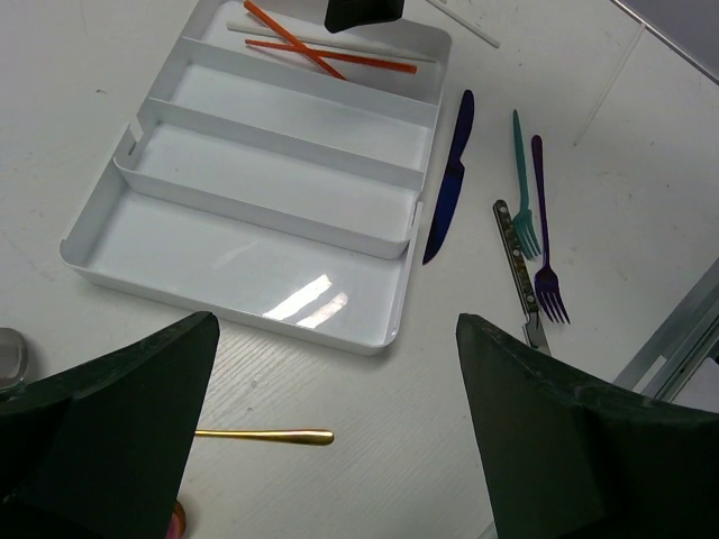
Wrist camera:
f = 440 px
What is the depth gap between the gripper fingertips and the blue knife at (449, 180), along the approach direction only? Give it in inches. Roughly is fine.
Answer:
Roughly 11 in ahead of the tips.
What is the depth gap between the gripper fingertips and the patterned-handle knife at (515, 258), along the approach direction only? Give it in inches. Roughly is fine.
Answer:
Roughly 8 in ahead of the tips.
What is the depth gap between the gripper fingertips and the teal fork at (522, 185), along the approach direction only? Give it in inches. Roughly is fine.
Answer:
Roughly 11 in ahead of the tips.
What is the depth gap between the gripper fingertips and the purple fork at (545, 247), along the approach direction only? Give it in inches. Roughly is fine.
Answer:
Roughly 8 in ahead of the tips.
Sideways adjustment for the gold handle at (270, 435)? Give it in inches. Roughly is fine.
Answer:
About 2 in left, I think.
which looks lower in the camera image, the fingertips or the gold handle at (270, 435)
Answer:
In the camera image, the gold handle at (270, 435) appears lower than the fingertips.
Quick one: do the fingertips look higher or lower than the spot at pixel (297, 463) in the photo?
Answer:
The fingertips are higher in the photo.
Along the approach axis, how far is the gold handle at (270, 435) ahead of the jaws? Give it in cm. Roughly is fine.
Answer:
Estimated 4 cm.
